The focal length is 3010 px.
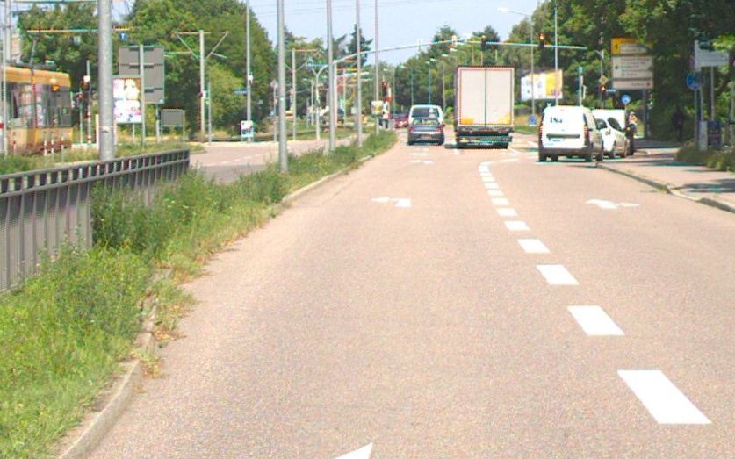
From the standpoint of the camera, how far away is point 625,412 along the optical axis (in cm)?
1551

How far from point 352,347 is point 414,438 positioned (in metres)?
5.45

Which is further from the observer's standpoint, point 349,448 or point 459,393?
point 459,393

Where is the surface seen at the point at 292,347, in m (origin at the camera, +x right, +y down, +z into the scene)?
(-0.48, 0.76, 19.64)

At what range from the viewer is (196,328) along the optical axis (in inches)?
795

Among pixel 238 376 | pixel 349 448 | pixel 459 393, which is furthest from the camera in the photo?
pixel 238 376

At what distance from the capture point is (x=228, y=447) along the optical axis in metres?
13.7

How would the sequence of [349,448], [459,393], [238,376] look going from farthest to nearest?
[238,376]
[459,393]
[349,448]

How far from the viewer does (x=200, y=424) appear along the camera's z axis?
14780 mm

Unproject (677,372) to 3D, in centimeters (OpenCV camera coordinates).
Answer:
(184, 84, 1779)

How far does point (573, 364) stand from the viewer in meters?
18.3

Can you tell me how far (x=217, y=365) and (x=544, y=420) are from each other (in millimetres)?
3463

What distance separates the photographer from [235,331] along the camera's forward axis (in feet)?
69.2

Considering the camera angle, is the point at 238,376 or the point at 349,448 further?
the point at 238,376

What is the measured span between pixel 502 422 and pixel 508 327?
6.59 metres

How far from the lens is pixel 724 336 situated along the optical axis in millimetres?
20768

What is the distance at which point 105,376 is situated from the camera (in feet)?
51.1

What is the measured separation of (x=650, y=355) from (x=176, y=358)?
10.9ft

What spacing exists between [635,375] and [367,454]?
443cm

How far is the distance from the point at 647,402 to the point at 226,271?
39.9 ft

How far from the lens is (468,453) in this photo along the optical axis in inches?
534

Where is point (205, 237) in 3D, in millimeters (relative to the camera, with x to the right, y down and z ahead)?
(-1585, 74, 29636)
